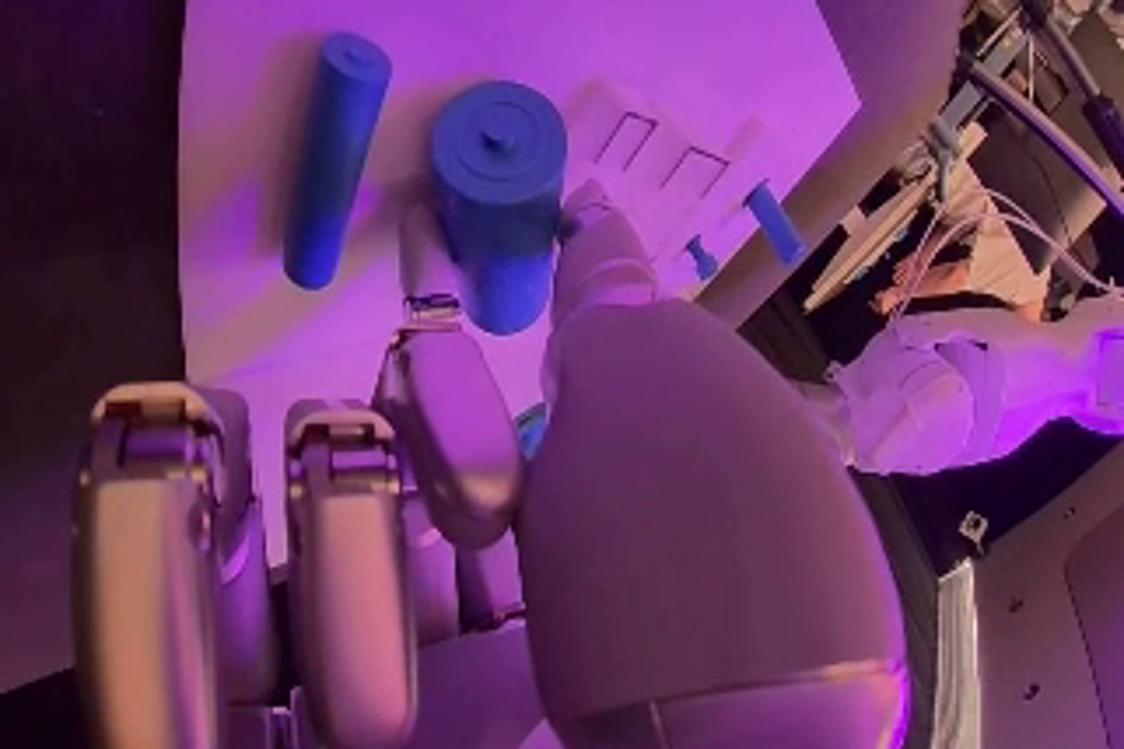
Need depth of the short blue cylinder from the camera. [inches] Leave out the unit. 4.1
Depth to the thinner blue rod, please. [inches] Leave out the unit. 3.4
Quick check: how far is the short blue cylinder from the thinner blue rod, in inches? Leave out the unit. 1.4
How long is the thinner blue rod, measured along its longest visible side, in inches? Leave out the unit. 2.0
